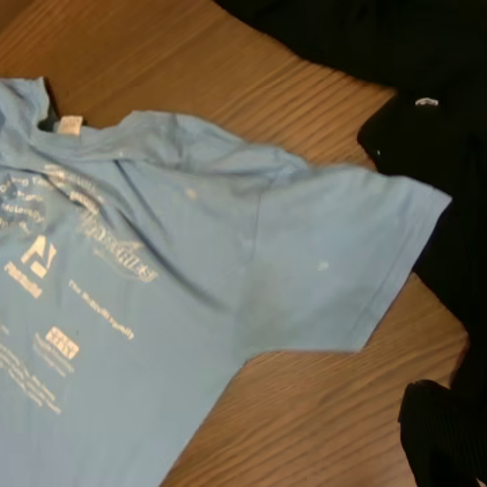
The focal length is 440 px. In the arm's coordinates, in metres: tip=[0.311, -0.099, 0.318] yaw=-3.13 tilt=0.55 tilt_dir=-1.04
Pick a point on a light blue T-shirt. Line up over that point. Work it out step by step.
Light blue T-shirt: pixel (134, 252)
Where the gripper would land: (298, 295)
Gap right in the image ≈ -0.170 m
Gap up in the image ≈ 0.039 m
Image right, in the arm's axes = (cos(yaw), sin(yaw)) = (cos(-3.13), sin(-3.13)) = (-1.000, -0.012)
Image up, in the arm's axes = (-sin(yaw), cos(yaw)) = (0.012, -1.000)
Move = gap right · image right + gap up · image up = -0.170 · (-1.000, -0.012) + 0.039 · (0.012, -1.000) = (0.170, -0.037) m
Target = tip + move = (0.311, -0.099) + (0.170, -0.037) = (0.481, -0.136) m
Length of the move = √(0.170² + (-0.037)²) = 0.174 m
Lined up to begin with (within 0.02 m)? 0.174 ≥ 0.02, so no
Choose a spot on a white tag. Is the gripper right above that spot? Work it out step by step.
White tag: pixel (71, 122)
Where the gripper would land: (298, 295)
Gap right in the image ≈ -0.244 m
Gap up in the image ≈ 0.182 m
Image right, in the arm's axes = (cos(yaw), sin(yaw)) = (cos(-3.13), sin(-3.13)) = (-1.000, -0.012)
Image up, in the arm's axes = (-sin(yaw), cos(yaw)) = (0.012, -1.000)
Move = gap right · image right + gap up · image up = -0.244 · (-1.000, -0.012) + 0.182 · (0.012, -1.000) = (0.246, -0.179) m
Target = tip + move = (0.311, -0.099) + (0.246, -0.179) = (0.557, -0.278) m
Length of the move = √(0.246² + (-0.179)²) = 0.304 m
Lined up (within 0.02 m)? 0.304 ≥ 0.02, so no
